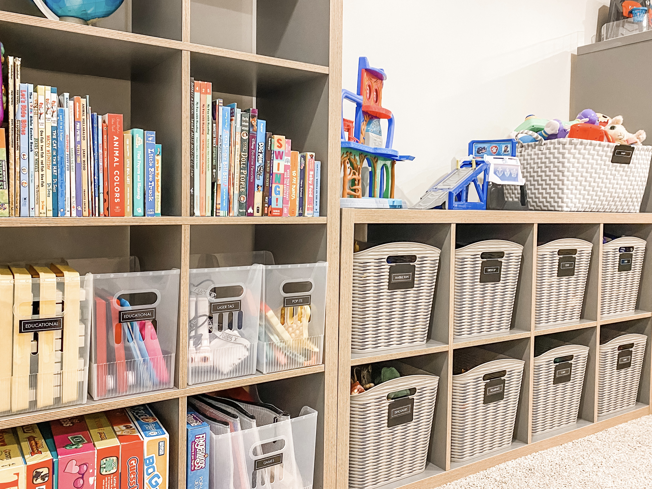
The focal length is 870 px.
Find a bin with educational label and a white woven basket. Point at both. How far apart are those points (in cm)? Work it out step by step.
Bin with educational label: pixel (133, 332), depth ≈ 174.3 cm
White woven basket: pixel (476, 414), depth ≈ 224.9 cm
Difference in the image plane ≈ 81.6 cm
Depth difference = 224.9 − 174.3 = 50.6 cm
Distance = √(difference in the image plane² + depth difference²) = √(81.6² + 50.6²) = 96.0 cm
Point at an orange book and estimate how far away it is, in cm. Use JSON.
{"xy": [203, 148], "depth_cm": 178.9}
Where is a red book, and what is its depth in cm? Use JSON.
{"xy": [116, 163], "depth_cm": 171.4}
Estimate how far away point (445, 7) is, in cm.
260.3
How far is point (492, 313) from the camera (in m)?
2.265
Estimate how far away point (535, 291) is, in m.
2.341
